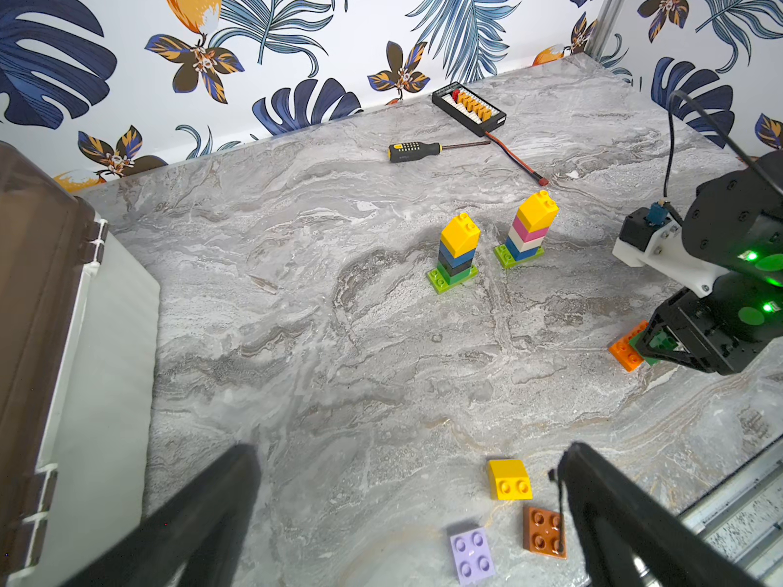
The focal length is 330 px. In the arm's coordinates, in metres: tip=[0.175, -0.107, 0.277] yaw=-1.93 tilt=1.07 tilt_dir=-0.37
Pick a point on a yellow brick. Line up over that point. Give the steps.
Yellow brick: at (537, 214)
Where the gripper would land: (405, 502)
Offset right in the picture ≈ 0.157 m
Offset up in the picture ≈ 0.273 m
Picture right, in the arm's axes = (cos(yaw), sin(yaw)) = (cos(-1.93), sin(-1.93)) = (-0.352, -0.936)
Picture up, in the arm's axes = (-sin(yaw), cos(yaw)) = (0.936, -0.352)
Move = offset right × picture right + offset up × picture up = 0.157 × (-0.352, -0.936) + 0.273 × (0.936, -0.352) = (0.200, -0.243) m
Goal = tip + move = (0.175, -0.107) + (0.200, -0.243) = (0.375, -0.350) m
Distance to move = √(0.200² + (-0.243)²) = 0.315 m
Lined up already (within 0.02 m)? 0.315 ≥ 0.02, so no
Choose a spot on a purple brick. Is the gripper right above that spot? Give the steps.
Purple brick: at (474, 565)
Where the gripper would land: (405, 502)
Offset right in the picture ≈ 0.060 m
Offset up in the picture ≈ -0.044 m
Picture right, in the arm's axes = (cos(yaw), sin(yaw)) = (cos(-1.93), sin(-1.93)) = (-0.352, -0.936)
Picture up, in the arm's axes = (-sin(yaw), cos(yaw)) = (0.936, -0.352)
Move = offset right × picture right + offset up × picture up = 0.060 × (-0.352, -0.936) + (-0.044) × (0.936, -0.352) = (-0.062, -0.041) m
Goal = tip + move = (0.175, -0.107) + (-0.062, -0.041) = (0.113, -0.148) m
Distance to move = √((-0.062)² + (-0.041)²) = 0.074 m
Lined up (within 0.02 m)? 0.074 ≥ 0.02, so no
